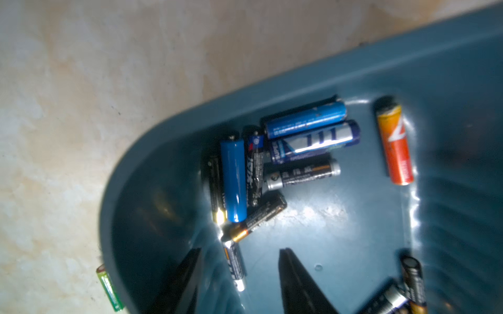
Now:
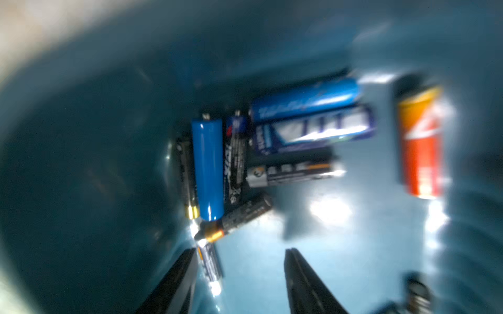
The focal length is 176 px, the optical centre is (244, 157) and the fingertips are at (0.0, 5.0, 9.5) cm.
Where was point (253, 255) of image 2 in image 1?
[272, 251]
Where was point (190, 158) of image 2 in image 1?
[219, 171]
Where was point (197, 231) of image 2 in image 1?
[223, 234]
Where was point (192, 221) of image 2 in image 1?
[220, 225]
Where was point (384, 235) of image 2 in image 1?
[377, 220]
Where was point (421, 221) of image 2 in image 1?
[402, 204]
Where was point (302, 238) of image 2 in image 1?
[312, 230]
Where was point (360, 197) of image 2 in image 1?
[355, 190]
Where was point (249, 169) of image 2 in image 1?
[267, 175]
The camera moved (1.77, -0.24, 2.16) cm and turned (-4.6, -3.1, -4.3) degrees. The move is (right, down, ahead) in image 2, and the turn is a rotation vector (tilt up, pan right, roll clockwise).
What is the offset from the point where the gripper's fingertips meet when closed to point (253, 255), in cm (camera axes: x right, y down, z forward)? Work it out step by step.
Match in image 1: (272, 251)
Lens distortion: small
Corrected for the turn = (272, 251) rotated by (4.6, 3.1, 4.3) degrees = (274, 236)
Parallax in x = 274 - 253 = 21 px
Pixels from centre = 274 - 244 = 30 px
Depth = (focal length * move right - pixels from centre * move ahead) / parallax = (176 * 1.77 - 30 * 2.16) / 21 = (311.52 - 64.8) / 21 = 246.72 / 21 = 11.7 cm
Right of the camera ~ 0.6 cm
Down from the camera ~ 6.1 cm
From the fingertips = (right, down, depth) - fingertips = (0.6, 6.1, 11.7) - (0.0, 5.0, 9.5) = (0.6, 1.1, 2.2) cm
If I closed now, would that point be between the fingertips? no
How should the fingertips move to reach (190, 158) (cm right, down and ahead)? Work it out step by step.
Match in image 1: (219, 171)
Lens distortion: small
Corrected for the turn = (219, 171) rotated by (4.6, 3.1, 4.3) degrees = (228, 155)
Parallax in x = 228 - 190 = 38 px
Pixels from centre = 228 - 244 = -16 px
Depth = (focal length * move right - pixels from centre * move ahead) / parallax = (176 * 1.77 - (-16) * 2.16) / 38 = (311.52 - (-34.56)) / 38 = 346.08 / 38 = 9.1 cm
Right of the camera = (x - centre x) * depth / focal length = (190 - 244) * 9.1 / 176 = -2.8 cm
Down from the camera = (y - centre y) * depth / focal length = (158 - 157) * 9.1 / 176 = 0.1 cm
From the fingertips = (right, down, depth) - fingertips = (-2.8, 0.1, 9.1) - (0.0, 5.0, 9.5) = (-2.8, -4.9, -0.4) cm
If I closed now, would that point be between the fingertips? no
